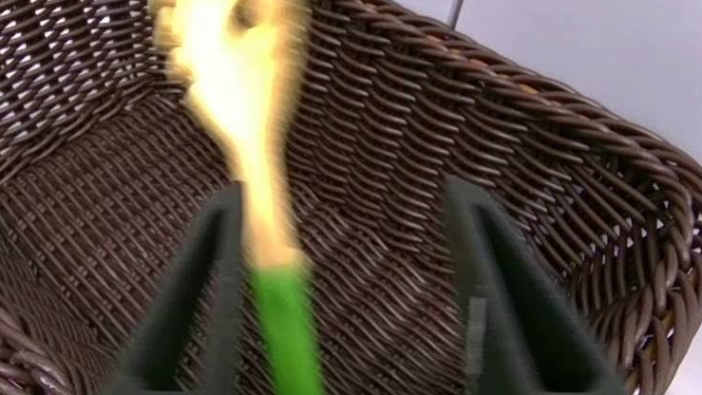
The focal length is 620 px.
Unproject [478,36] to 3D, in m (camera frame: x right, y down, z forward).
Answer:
(0.048, -0.061, 0.245)

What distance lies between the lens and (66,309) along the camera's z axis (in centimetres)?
24.3

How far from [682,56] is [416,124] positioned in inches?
3.83

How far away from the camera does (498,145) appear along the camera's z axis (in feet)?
0.81

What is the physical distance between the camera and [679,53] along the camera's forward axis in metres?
0.21

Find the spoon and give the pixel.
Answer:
(254, 195)

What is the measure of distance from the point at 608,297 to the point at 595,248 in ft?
0.09

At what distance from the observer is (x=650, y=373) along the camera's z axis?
16.0cm

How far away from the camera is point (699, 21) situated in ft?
0.65

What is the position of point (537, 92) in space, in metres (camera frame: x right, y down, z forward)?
(0.066, -0.037, 0.231)

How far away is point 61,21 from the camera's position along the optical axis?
290 millimetres

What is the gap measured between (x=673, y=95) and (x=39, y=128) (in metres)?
0.27

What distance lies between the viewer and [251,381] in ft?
0.78

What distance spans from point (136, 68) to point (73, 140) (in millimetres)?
54

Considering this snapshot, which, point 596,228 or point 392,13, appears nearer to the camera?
point 596,228

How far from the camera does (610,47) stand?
218mm

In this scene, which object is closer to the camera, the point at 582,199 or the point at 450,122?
the point at 582,199
